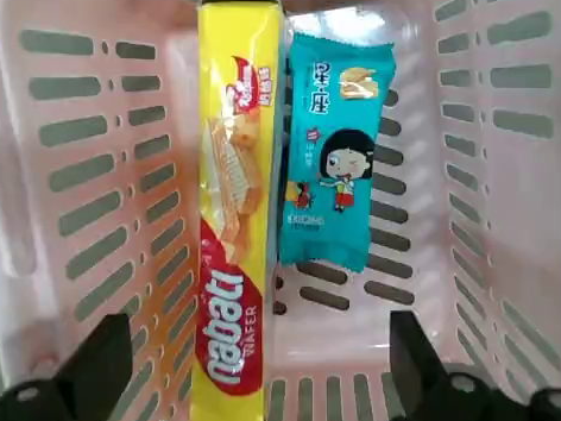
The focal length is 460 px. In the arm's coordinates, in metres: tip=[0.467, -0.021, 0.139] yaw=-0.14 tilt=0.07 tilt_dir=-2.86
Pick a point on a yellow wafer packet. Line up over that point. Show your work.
Yellow wafer packet: at (231, 261)
Where the gripper would land: (280, 249)
Offset right in the picture: about -0.018 m
Offset up in the picture: about 0.006 m (as if seen from straight overhead; perspective puts the point's pixel below the landing spot)
Picture right, in the arm's axes = (cos(yaw), sin(yaw)) = (cos(-0.14), sin(-0.14)) = (0.990, -0.140)
Picture up, in the arm's axes = (-sin(yaw), cos(yaw)) = (0.140, 0.990)
Move = offset right * picture right + offset up * picture up = -0.018 * (0.990, -0.140) + 0.006 * (0.140, 0.990) = (-0.017, 0.008) m
Goal = tip + move = (0.467, -0.021) + (-0.017, 0.008) = (0.450, -0.013) m
Distance to move = sqrt((-0.017)^2 + 0.008^2) = 0.019 m
Lined up before the move (within 0.02 m)? 0.019 < 0.02, so yes
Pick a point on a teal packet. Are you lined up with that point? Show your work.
Teal packet: at (329, 173)
Where the gripper would land: (280, 249)
Offset right in the picture: about 0.024 m
Offset up in the picture: about 0.032 m
Picture right, in the arm's axes = (cos(yaw), sin(yaw)) = (cos(-0.14), sin(-0.14)) = (0.990, -0.140)
Picture up, in the arm's axes = (-sin(yaw), cos(yaw)) = (0.140, 0.990)
Move = offset right * picture right + offset up * picture up = 0.024 * (0.990, -0.140) + 0.032 * (0.140, 0.990) = (0.028, 0.028) m
Goal = tip + move = (0.467, -0.021) + (0.028, 0.028) = (0.495, 0.007) m
Distance to move = sqrt(0.028^2 + 0.028^2) = 0.040 m
Lined up (within 0.02 m)? 0.040 >= 0.02, so no
